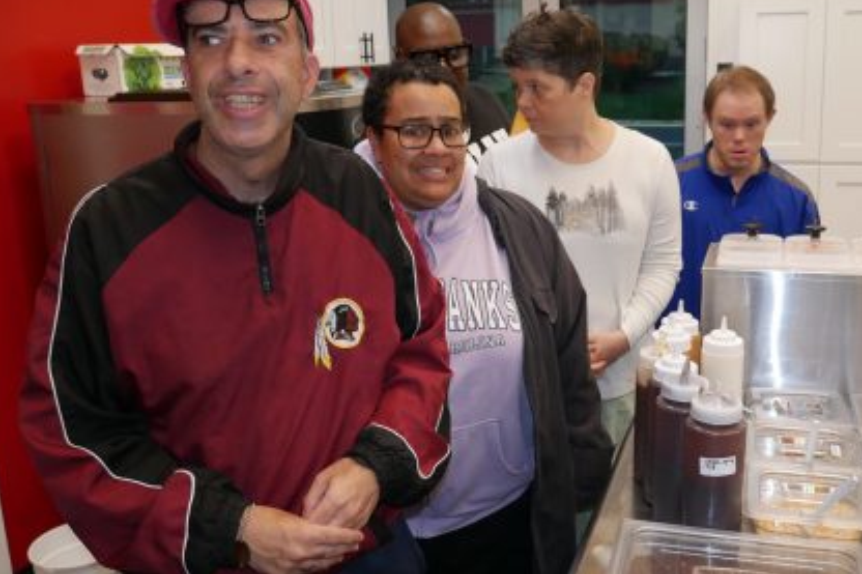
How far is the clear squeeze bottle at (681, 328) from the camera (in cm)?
143.6
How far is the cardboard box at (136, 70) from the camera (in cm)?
261.5
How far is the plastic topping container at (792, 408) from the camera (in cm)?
152.2
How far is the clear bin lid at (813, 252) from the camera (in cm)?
168.9
